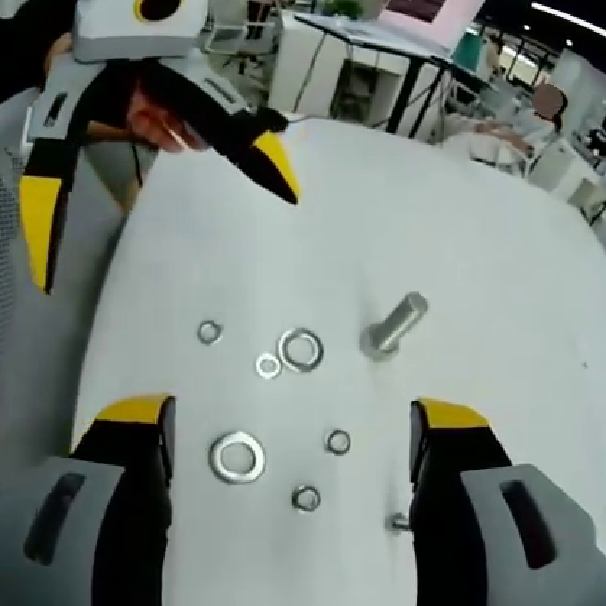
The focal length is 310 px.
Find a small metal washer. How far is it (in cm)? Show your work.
Pixel: (292, 334)
Opposite edges: (276, 350), (323, 350)
Apparent size = 323 - 276 = 47 px
Actual size ≈ 3.6 cm
Distance from the camera = focal length * actual size / apparent size = 310 * 3.6 / 47 = 23.7 cm
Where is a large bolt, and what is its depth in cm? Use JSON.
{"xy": [379, 340], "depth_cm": 21.9}
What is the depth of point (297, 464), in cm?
17.2
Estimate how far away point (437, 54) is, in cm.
46.2
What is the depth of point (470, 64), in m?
1.109
